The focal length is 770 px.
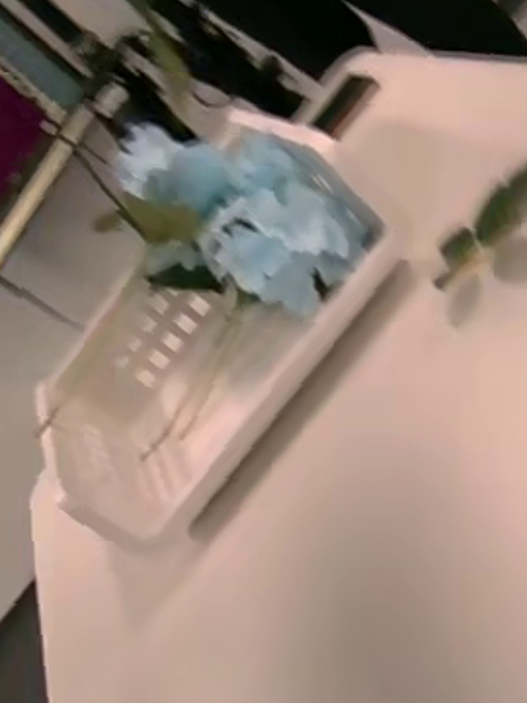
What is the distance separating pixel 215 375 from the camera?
775 millimetres

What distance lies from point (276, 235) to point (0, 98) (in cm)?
162.7

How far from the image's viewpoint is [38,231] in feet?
7.392

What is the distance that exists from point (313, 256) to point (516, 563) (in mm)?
323

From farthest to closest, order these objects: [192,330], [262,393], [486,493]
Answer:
[192,330]
[262,393]
[486,493]

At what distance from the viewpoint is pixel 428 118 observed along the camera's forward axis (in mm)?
747

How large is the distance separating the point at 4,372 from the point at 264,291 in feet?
6.511

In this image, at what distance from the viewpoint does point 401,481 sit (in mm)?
501

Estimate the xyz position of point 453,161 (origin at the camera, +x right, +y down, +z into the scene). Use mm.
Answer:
(162, -160, 669)

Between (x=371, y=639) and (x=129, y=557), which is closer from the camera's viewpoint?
(x=371, y=639)

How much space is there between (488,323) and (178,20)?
2.339 ft

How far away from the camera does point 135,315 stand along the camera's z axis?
833mm

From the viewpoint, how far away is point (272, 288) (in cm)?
64.4

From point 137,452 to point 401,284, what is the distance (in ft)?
1.135

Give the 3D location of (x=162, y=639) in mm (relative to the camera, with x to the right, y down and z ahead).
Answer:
(-84, 239, 617)

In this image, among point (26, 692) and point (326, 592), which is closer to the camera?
point (326, 592)

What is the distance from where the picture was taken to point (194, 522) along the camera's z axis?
67.7 centimetres

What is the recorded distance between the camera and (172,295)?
2.751 ft

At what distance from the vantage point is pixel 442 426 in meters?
0.500

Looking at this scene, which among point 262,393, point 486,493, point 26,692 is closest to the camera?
point 486,493

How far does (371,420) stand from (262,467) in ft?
0.403

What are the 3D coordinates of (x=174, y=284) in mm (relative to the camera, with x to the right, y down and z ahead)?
(-81, -60, 724)

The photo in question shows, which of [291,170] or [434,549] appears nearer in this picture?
[434,549]
